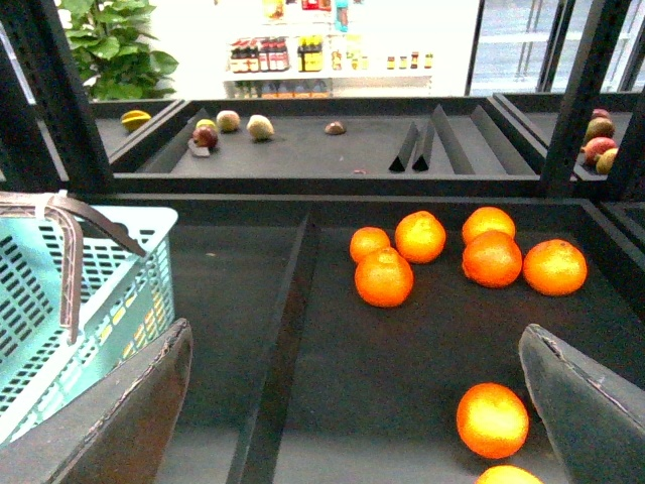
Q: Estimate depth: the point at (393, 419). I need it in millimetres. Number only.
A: 517
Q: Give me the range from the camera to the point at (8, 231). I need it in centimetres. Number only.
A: 61.5
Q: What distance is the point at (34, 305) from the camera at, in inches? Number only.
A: 26.0
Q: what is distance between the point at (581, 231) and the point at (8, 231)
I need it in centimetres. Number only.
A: 101.2
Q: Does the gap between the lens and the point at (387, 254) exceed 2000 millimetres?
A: no
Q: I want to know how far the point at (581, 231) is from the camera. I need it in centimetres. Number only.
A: 78.7
